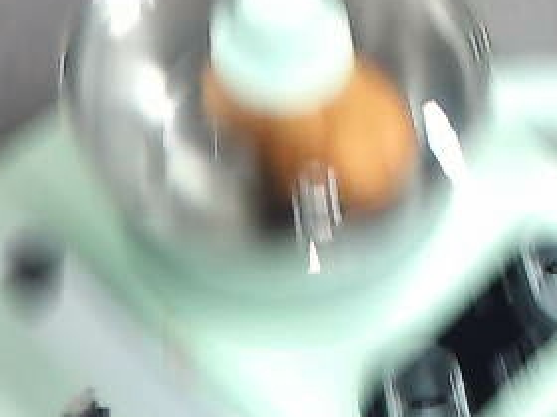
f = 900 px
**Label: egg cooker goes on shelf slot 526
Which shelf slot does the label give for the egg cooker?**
Slot 526

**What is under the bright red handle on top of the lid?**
The handle is pale mint green, not red, and something rounded and orange-brown is under the lid.

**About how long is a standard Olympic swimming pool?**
A standard Olympic swimming pool is 50 metres long.

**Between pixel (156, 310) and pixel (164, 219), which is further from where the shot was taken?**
Pixel (156, 310).

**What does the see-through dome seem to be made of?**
Clear plastic or glass

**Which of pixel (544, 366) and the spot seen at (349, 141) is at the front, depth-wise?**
The spot seen at (349, 141).

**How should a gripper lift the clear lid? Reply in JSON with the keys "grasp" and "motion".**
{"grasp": "hold the handle on top firmly but gently", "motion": "lift slowly straight up"}

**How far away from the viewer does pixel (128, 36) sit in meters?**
0.351 m.

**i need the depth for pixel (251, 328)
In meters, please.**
0.383 m.

